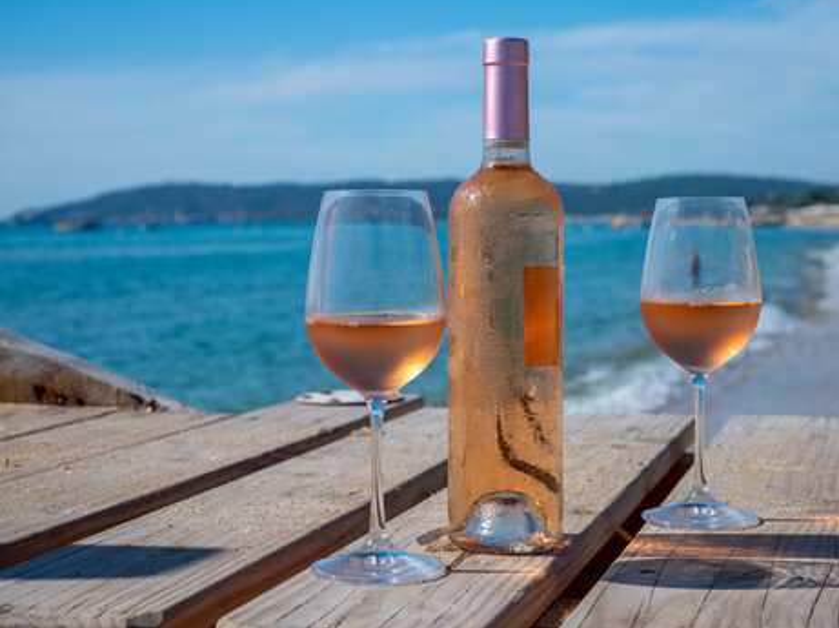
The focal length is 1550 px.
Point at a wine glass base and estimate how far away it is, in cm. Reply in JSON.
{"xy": [379, 568], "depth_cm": 89.6}
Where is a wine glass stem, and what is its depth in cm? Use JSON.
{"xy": [377, 476], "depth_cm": 90.9}
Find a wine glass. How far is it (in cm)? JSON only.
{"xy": [377, 335], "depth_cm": 92.1}
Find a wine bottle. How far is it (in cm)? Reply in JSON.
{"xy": [506, 330], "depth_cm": 93.1}
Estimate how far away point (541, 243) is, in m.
0.93
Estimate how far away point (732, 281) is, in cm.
109.0
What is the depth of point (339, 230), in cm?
92.0
